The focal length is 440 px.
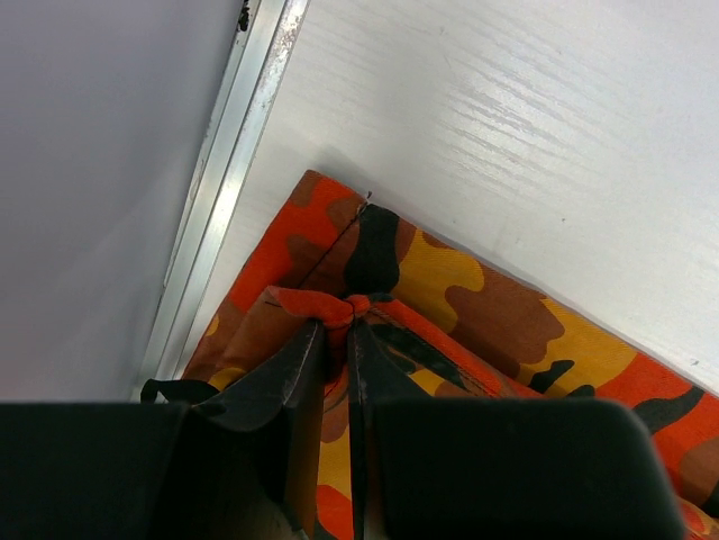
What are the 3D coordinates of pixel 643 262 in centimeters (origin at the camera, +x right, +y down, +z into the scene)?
(10.8, -0.5, 16.3)

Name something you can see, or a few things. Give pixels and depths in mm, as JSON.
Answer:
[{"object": "metal rail", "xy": [219, 191], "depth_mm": 182}, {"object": "trousers", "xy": [483, 316], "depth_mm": 164}]

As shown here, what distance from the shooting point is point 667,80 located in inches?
5.52

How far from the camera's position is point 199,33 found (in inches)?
5.94

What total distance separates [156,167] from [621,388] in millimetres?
201

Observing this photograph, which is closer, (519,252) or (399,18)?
(399,18)

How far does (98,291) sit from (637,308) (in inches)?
8.54

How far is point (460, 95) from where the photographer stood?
0.150 m

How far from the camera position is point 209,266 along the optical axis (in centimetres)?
19.0

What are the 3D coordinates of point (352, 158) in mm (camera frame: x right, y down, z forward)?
(-1, -44, 163)

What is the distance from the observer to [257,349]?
14.8 centimetres

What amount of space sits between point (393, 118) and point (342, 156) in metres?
0.023

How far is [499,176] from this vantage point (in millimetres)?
159

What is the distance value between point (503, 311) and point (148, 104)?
0.479 ft

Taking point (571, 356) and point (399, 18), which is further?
point (571, 356)

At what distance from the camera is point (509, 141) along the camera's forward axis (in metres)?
0.154

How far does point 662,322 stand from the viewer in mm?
171
